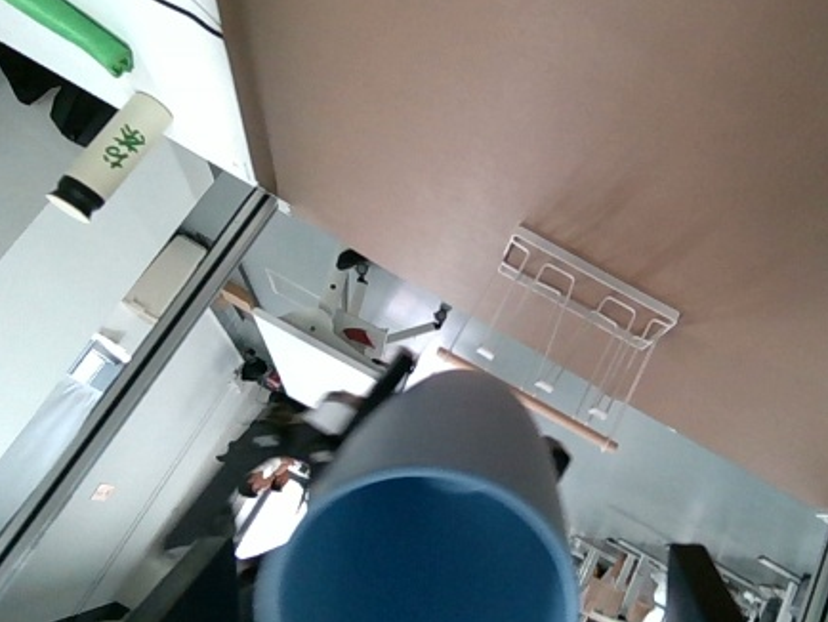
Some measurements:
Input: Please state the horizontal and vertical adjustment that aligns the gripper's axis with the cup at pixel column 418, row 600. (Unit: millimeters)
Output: 18 mm to the left and 53 mm down
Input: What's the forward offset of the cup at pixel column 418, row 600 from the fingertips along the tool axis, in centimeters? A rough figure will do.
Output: 8 cm
